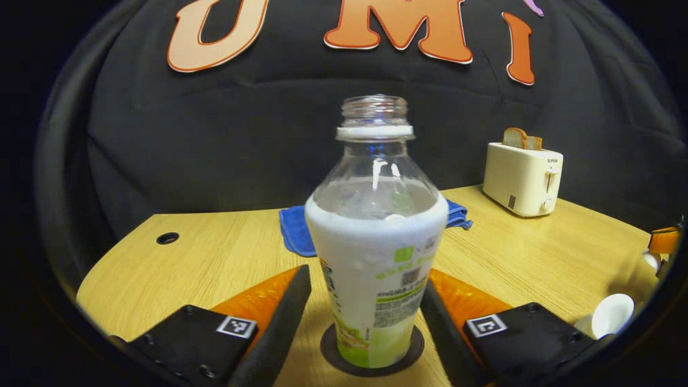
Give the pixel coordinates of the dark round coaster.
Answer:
[335, 357]

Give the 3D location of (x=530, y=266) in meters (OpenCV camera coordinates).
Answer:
(0.269, 0.129, 0.216)

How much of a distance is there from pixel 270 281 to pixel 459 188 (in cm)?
58.5

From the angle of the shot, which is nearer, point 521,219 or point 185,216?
point 521,219

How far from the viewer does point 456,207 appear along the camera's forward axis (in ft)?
1.220

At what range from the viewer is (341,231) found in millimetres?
75

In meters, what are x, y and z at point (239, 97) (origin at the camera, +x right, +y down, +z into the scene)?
(-0.211, -0.210, 0.360)

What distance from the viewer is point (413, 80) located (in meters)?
0.398

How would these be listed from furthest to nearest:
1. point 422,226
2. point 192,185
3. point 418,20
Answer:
point 192,185, point 418,20, point 422,226

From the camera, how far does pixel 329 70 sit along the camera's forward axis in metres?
0.360

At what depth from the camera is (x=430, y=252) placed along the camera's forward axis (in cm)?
8.1

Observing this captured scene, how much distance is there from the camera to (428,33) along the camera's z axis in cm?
32.7

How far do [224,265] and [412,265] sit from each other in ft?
1.021

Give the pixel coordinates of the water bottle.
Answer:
[376, 257]

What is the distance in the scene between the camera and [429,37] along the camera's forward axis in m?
0.331

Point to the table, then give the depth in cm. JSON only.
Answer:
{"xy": [209, 264], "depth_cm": 28.2}

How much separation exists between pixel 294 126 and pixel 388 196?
0.382m

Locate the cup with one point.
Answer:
(609, 314)

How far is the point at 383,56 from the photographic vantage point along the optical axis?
358 millimetres

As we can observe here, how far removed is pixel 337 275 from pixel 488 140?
1.993ft

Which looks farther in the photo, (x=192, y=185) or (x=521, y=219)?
(x=192, y=185)
